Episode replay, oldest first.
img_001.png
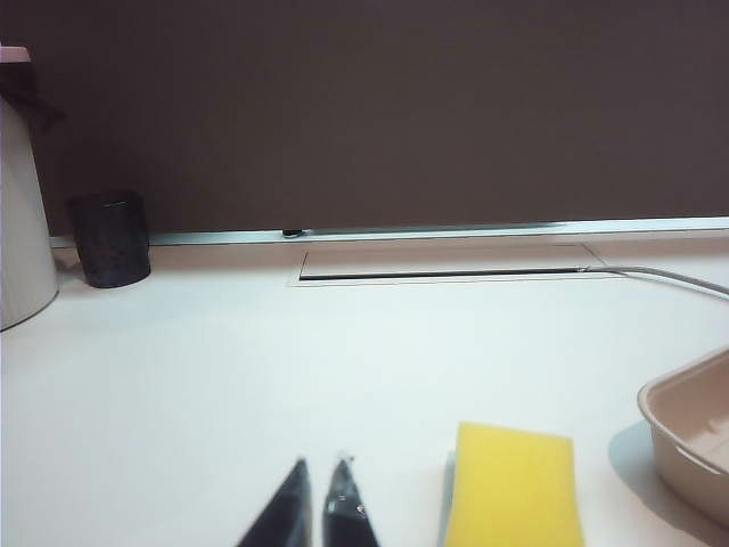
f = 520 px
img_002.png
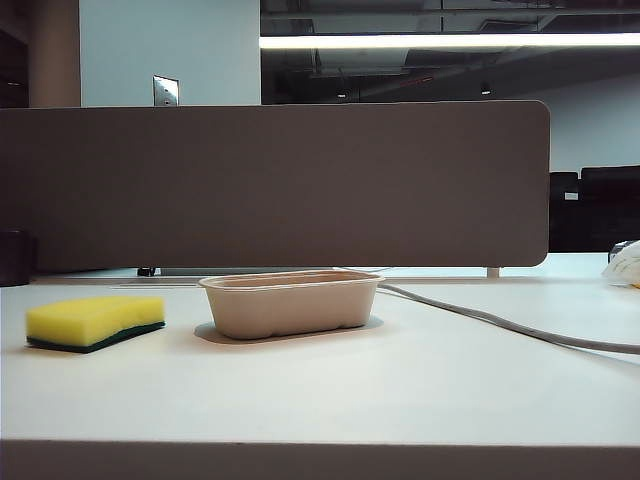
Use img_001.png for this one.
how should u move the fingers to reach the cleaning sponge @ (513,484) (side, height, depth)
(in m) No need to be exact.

Right 0.08 meters / down 0.15 meters / forward 0.12 meters.

